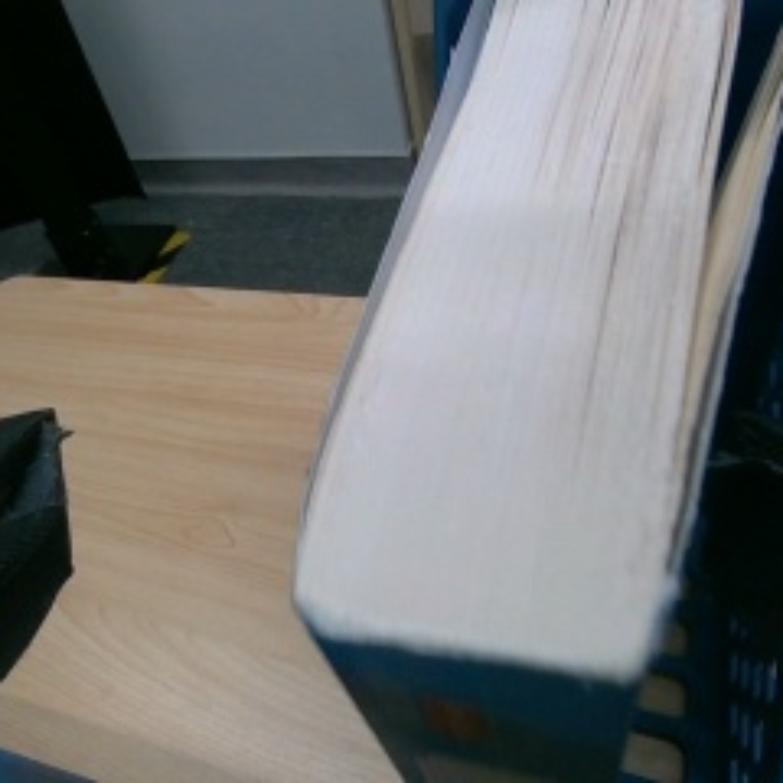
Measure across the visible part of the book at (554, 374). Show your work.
Physical size: about 3.6 cm
Opposite edges: (362, 325), (710, 414)
Size in the image = sqrt((710 - 362)^2 + (414 - 325)^2) = 359 px
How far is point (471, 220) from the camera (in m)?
0.087
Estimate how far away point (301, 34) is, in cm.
141.9
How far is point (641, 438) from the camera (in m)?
0.061
